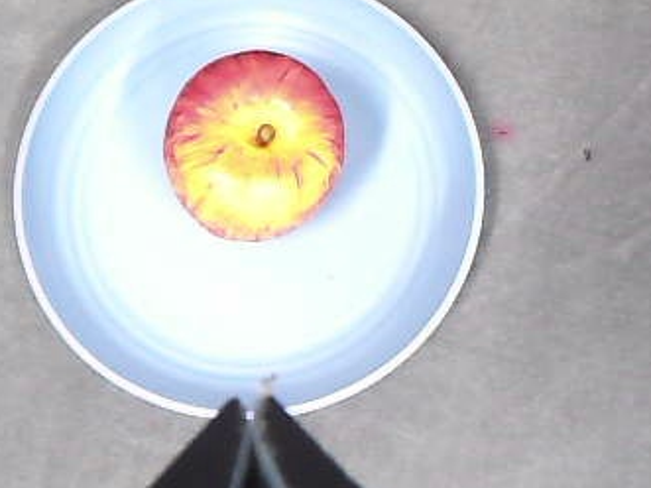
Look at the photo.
(1) How far does the camera sit from point (42, 225)? Measure in cm.
Solution: around 37.4 centimeters
(2) Quick one: depth of point (406, 124)? Measure in cm.
Solution: around 40.5 centimeters
(3) does point (211, 69) sit further than 50 centimeters away from the lens
Solution: no
(4) Please estimate how far point (382, 471) lies from point (42, 225). Measure in cm.
Solution: around 17.8 centimeters
(5) what depth is point (533, 119) at
Measure in cm.
Solution: around 40.7 centimeters
(6) i need the depth for point (382, 471)
Measure in cm.
Solution: around 37.0 centimeters
